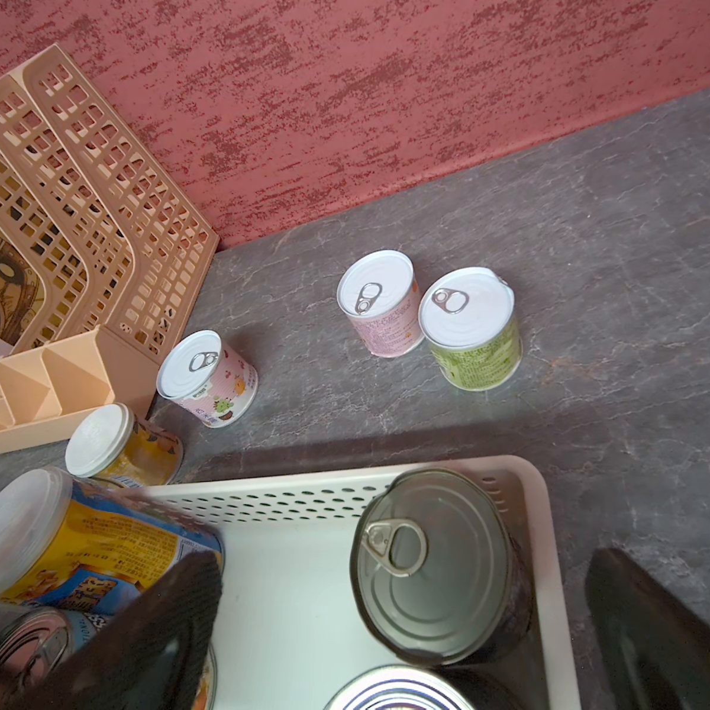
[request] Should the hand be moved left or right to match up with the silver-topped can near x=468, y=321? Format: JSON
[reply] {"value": "right"}
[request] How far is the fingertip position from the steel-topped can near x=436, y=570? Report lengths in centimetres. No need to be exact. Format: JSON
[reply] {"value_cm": 9}
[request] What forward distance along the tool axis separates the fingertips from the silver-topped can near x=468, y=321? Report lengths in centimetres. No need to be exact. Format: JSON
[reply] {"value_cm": 22}
